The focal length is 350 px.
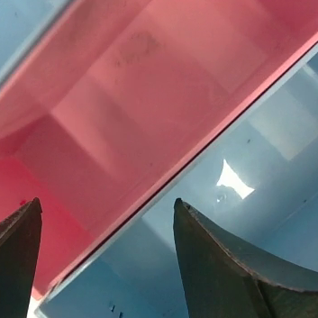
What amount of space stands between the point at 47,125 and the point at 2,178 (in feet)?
0.141

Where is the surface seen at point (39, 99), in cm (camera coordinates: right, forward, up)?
(-6.2, 17.7, 3.1)

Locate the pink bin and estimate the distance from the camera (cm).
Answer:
(185, 61), 19.8 cm

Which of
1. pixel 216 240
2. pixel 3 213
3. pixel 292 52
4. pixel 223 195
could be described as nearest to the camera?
pixel 216 240

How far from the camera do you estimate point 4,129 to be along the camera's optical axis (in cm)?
17.0

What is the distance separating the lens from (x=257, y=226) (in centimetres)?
20.9

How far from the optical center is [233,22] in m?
0.194

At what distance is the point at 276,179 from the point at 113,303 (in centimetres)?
11.3

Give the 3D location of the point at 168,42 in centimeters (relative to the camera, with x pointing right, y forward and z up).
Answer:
(0.5, 19.7, 6.5)

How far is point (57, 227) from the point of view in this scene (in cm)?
19.0

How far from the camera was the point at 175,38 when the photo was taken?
0.645ft

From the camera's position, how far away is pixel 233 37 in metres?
0.195

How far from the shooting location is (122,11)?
0.173 m

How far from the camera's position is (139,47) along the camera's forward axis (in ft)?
0.651

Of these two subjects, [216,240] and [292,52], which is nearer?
[216,240]

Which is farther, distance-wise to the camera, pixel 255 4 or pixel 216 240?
pixel 255 4

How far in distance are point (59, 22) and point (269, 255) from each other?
10.9cm

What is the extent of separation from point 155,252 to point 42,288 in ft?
0.278

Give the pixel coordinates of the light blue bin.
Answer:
(293, 195)
